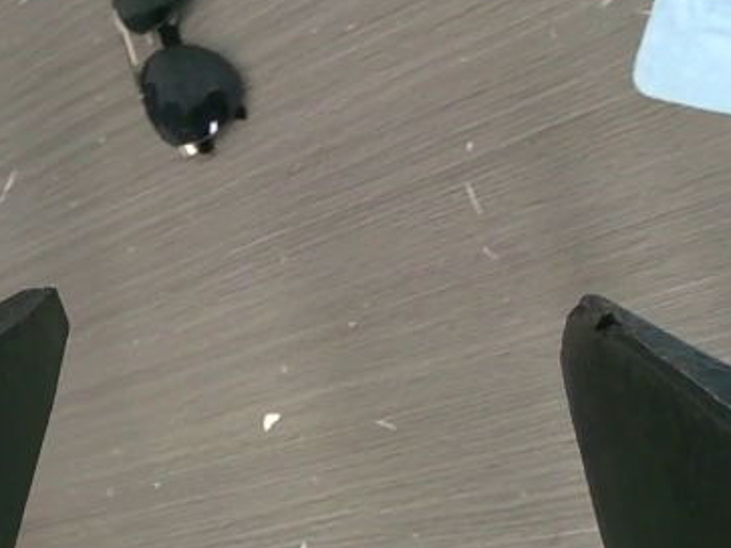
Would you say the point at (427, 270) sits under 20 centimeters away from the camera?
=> no
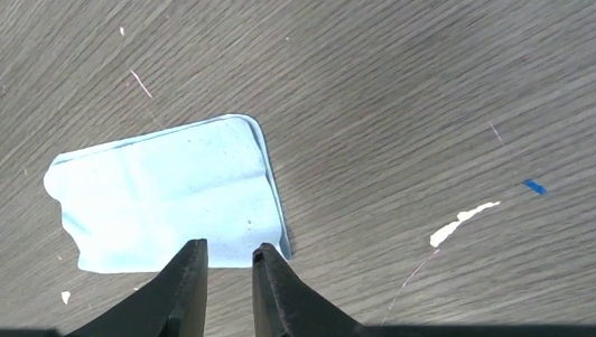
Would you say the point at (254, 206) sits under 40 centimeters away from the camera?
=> yes
